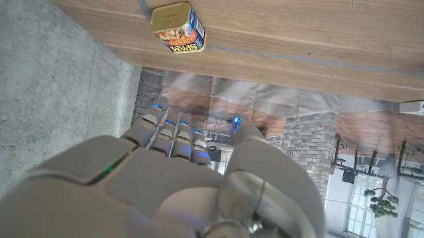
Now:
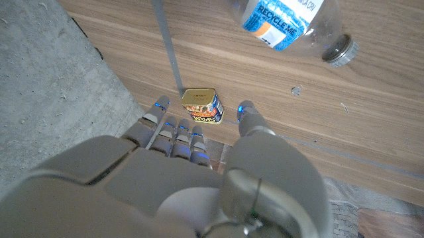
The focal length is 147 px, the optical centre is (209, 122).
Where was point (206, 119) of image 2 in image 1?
[186, 47]
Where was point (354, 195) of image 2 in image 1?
[338, 103]
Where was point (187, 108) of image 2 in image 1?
[161, 36]
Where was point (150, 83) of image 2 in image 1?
[104, 10]
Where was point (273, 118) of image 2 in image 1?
[264, 32]
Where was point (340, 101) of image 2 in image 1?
out of view
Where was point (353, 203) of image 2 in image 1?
[336, 110]
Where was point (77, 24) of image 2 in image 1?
out of view
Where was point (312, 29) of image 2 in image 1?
out of view
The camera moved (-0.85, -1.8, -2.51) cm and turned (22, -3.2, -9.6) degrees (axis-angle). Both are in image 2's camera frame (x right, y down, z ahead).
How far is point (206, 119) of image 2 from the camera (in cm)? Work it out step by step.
In image 1: (186, 47)
Lens distortion: small, but non-square pixels can throw off triangulation
Depth ≈ 40.4 cm
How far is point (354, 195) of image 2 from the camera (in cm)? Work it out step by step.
In image 1: (338, 103)
Lens distortion: small, but non-square pixels can throw off triangulation
Depth ≈ 68.2 cm
